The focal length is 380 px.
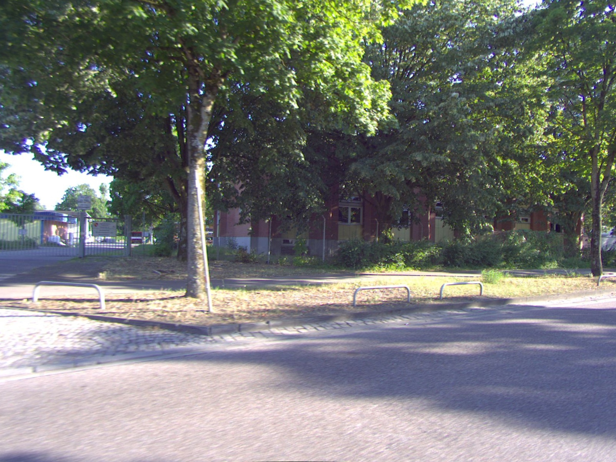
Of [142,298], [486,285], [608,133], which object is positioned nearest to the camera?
[142,298]

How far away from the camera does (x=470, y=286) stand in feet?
35.2

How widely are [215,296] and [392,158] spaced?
9415mm

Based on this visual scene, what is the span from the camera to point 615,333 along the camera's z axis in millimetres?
6304

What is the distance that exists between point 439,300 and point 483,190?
8.10 m

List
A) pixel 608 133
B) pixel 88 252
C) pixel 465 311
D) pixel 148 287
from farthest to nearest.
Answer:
1. pixel 88 252
2. pixel 608 133
3. pixel 148 287
4. pixel 465 311

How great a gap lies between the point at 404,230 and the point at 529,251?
39.2 feet

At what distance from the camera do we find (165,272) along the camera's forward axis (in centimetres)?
1211

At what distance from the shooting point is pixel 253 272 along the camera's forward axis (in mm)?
13420

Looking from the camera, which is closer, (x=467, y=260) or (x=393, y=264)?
(x=393, y=264)

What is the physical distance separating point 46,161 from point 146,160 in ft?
15.8

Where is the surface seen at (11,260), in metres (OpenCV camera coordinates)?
(-12.51, 1.20, 15.65)

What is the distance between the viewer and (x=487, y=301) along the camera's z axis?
9.38 metres

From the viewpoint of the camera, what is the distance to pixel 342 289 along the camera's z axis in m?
9.82

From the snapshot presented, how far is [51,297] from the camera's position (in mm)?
7327

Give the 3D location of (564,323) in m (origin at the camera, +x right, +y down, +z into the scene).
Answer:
(4.73, 1.64, 7.12)

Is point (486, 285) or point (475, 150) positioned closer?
point (486, 285)

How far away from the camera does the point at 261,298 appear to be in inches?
306

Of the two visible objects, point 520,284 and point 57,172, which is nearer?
point 520,284

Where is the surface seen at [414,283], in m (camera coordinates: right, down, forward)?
(3.13, 1.50, 11.25)

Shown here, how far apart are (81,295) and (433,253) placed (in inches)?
601

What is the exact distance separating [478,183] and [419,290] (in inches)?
353

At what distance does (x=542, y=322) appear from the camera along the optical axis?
7.15m
